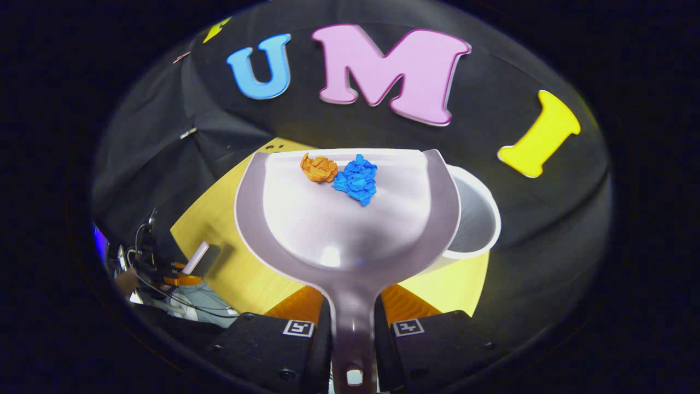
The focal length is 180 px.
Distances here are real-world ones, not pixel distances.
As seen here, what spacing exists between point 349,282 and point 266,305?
30.3 cm

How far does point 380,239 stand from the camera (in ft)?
0.516

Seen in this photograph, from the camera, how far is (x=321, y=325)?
0.231 ft

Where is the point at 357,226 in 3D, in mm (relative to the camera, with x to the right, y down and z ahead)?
(6, 27, 163)

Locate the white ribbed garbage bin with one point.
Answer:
(473, 219)

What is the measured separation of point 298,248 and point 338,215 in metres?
0.052

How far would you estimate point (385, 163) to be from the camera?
185 millimetres

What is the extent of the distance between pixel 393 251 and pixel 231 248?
1.323 feet

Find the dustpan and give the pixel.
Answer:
(350, 219)

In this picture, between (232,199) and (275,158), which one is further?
(232,199)

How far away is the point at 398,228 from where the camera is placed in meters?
0.162

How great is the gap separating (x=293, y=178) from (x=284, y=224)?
0.057 meters

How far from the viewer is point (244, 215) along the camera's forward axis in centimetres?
13.5

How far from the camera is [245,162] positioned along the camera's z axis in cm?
60.0

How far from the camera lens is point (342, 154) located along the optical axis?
18.2 cm

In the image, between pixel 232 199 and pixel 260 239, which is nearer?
pixel 260 239

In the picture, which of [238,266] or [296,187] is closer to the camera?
[296,187]

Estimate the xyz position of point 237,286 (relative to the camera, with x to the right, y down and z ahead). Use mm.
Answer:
(-255, 217, 288)

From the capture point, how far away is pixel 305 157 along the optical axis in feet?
0.580

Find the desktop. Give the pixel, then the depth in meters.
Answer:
[229,273], 0.303 meters
